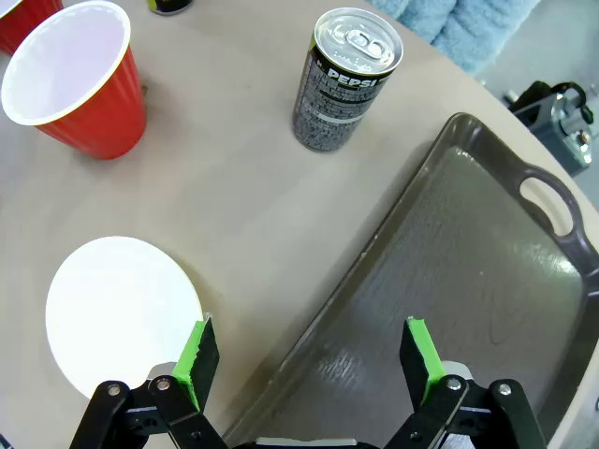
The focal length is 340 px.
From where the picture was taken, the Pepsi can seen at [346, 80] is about 6.7 in away.
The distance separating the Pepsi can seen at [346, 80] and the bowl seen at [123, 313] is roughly 7.7 in.
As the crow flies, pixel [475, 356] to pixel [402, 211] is 5.6 in.
